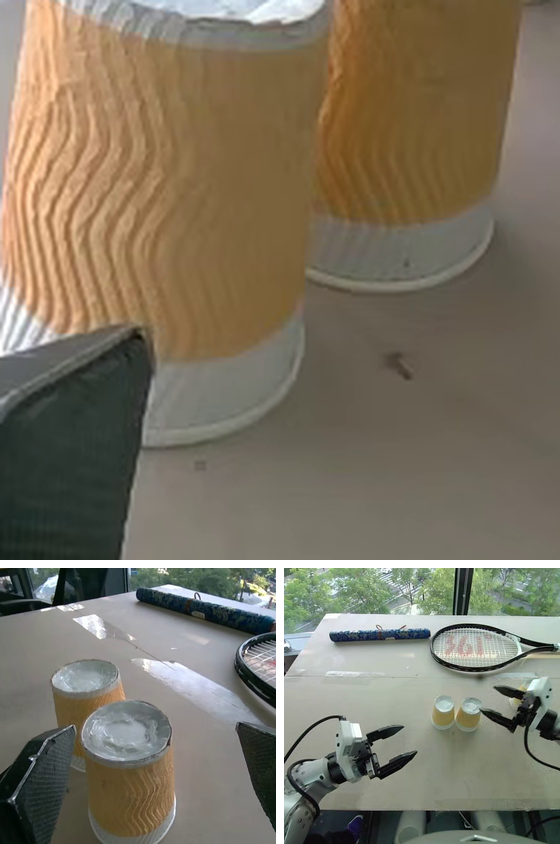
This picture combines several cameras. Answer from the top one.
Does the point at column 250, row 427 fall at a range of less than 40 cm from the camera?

Yes

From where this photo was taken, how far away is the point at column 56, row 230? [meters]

About 0.219 m.

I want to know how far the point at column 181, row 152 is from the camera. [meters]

It's about 0.202 m away.

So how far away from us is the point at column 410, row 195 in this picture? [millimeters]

263 mm.

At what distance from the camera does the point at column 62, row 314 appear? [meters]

0.227 m or so.

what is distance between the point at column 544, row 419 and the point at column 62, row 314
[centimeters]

Roughly 10.2 cm.

